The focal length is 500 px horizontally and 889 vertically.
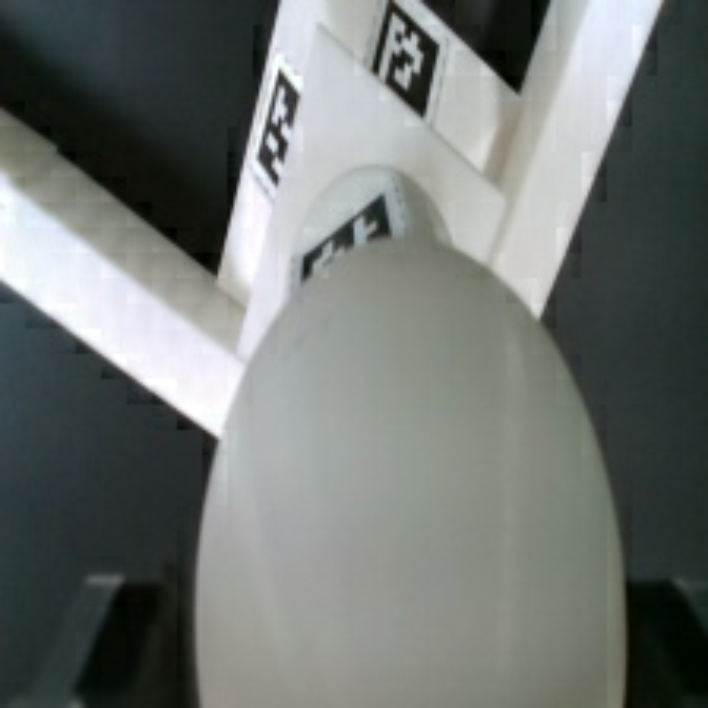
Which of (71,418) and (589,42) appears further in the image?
(71,418)

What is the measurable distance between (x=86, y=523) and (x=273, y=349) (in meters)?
0.191

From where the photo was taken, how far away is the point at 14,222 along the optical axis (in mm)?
165

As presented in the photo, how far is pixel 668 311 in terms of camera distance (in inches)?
8.19

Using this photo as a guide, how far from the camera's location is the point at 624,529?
9.11 inches

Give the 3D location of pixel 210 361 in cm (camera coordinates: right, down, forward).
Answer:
(-5.3, 0.3, 17.7)

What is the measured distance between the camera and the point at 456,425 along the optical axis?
0.069 meters

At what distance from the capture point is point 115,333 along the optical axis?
6.85 inches

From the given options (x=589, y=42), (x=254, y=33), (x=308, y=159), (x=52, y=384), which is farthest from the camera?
(x=52, y=384)

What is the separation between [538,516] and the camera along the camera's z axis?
7.0 cm

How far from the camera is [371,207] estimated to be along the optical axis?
108mm

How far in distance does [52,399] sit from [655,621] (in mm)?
222

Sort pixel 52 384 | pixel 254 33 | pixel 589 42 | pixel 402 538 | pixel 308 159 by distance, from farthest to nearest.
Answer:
pixel 52 384 > pixel 254 33 > pixel 589 42 > pixel 308 159 > pixel 402 538

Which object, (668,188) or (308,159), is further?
(668,188)

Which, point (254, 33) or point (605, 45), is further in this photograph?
point (254, 33)

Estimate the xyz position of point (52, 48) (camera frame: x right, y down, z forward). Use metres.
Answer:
(-0.111, -0.061, 0.181)

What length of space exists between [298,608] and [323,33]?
0.085 m

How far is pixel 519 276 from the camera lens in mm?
171

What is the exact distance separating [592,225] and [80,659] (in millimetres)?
192

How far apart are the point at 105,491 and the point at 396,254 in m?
0.191

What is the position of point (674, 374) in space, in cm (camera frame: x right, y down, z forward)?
(13.5, 0.6, 21.4)

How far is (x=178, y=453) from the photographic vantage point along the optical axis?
21.9 centimetres

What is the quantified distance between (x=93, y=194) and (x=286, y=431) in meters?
0.150
